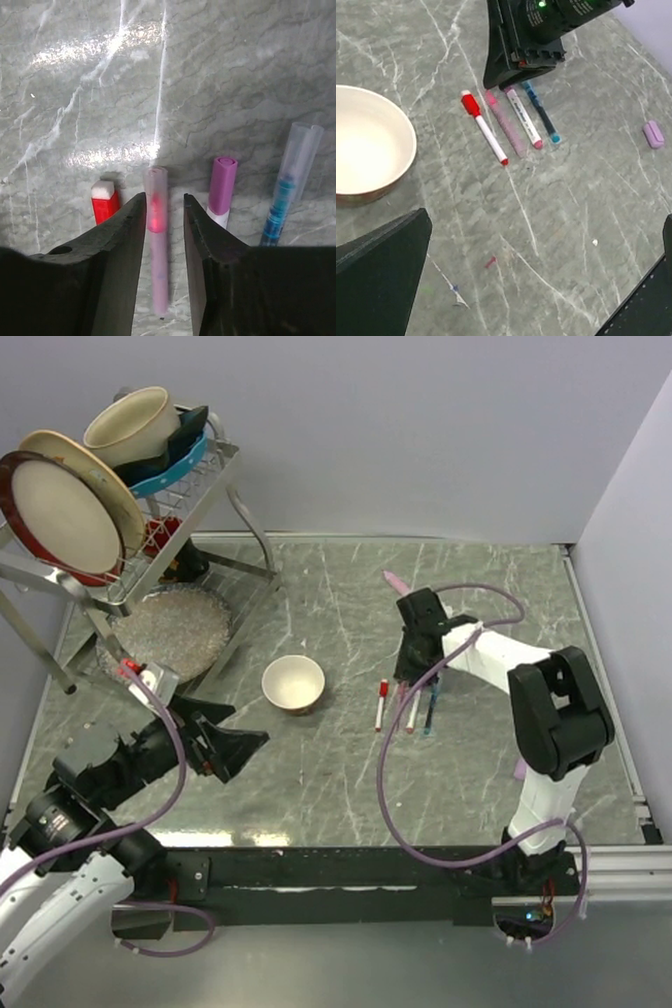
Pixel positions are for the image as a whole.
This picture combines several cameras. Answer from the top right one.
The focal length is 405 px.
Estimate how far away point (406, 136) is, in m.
0.385
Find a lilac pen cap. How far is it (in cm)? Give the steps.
Position in the image: (653, 135)
Endpoints: (648, 122), (659, 147)
Span in the image = sqrt((659 - 648)^2 + (147 - 122)^2) = 27 px
Real span: about 4.6 cm
Distance from the camera = focal length * real span / span in the image = 405 * 4.6 / 27 = 69.0 cm
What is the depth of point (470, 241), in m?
0.420
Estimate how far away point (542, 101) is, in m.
0.583
